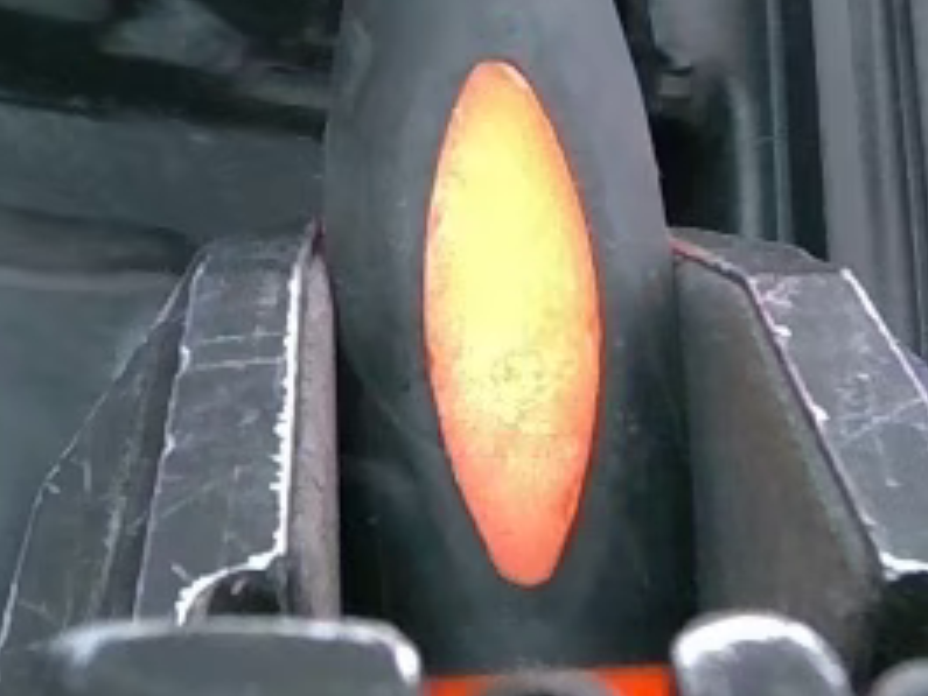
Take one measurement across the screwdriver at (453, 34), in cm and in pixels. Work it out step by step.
Actual span ≈ 1.9 cm
Opposite edges: (340, 41), (617, 26)
Span in the image = sqrt((617 - 340)^2 + (41 - 26)^2) = 277 px
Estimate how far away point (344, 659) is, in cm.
4.8
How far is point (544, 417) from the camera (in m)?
0.082
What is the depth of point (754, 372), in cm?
7.6
